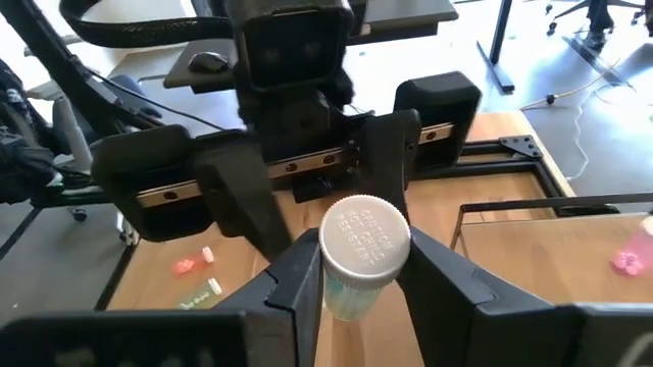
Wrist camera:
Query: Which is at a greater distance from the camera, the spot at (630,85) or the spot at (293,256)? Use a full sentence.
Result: Checking the spot at (630,85) against the spot at (293,256), the farther from the camera turns out to be the spot at (630,85).
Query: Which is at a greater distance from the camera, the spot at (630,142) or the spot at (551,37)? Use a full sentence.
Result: Checking the spot at (630,142) against the spot at (551,37), the farther from the camera turns out to be the spot at (551,37).
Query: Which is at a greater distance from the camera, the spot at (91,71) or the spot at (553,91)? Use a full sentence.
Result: Checking the spot at (91,71) against the spot at (553,91), the farther from the camera turns out to be the spot at (553,91).
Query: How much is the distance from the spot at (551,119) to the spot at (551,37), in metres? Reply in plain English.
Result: Straight-line distance, the spot at (551,119) to the spot at (551,37): 1.18 meters.
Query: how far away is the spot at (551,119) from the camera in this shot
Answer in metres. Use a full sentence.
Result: From the lens, the spot at (551,119) is about 2.00 meters away.
